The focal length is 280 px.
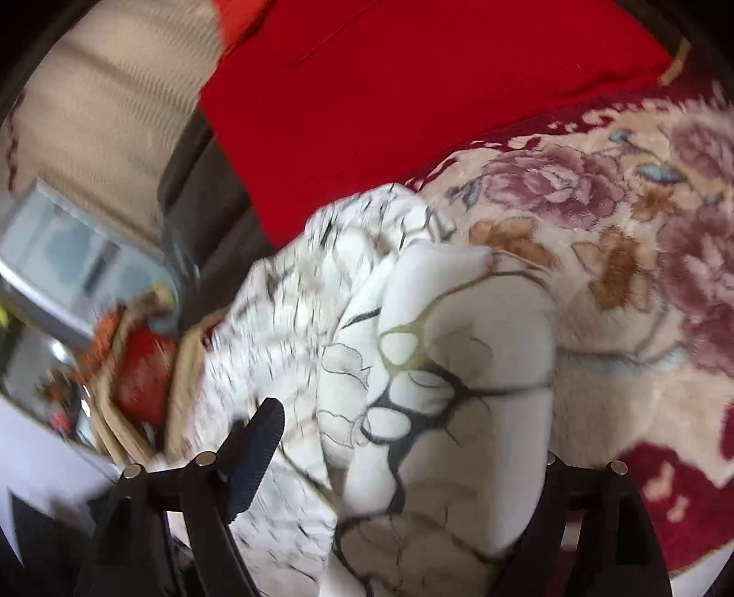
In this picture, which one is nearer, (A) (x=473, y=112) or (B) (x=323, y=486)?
(B) (x=323, y=486)

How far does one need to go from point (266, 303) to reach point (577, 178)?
0.40 meters

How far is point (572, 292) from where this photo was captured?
128 mm

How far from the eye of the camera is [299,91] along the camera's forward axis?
360 millimetres

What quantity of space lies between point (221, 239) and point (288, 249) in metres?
0.33

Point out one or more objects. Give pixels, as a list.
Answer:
- blanket (620,230)
- beige curtain (92,92)

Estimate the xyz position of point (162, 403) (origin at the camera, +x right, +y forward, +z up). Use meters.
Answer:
(-0.649, 0.669, -0.248)

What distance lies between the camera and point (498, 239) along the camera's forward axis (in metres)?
0.17

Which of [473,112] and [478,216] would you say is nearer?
[478,216]

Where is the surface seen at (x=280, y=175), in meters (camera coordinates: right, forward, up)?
(-0.170, 0.452, 0.273)

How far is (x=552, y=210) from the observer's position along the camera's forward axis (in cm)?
15.8

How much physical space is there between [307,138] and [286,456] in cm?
47.4

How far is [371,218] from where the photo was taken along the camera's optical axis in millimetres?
254

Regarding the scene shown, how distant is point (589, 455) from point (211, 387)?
466 millimetres

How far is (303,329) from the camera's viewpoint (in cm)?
30.4

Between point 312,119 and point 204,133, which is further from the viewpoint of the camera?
point 204,133

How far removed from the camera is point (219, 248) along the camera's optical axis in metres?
0.65

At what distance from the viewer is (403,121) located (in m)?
0.34
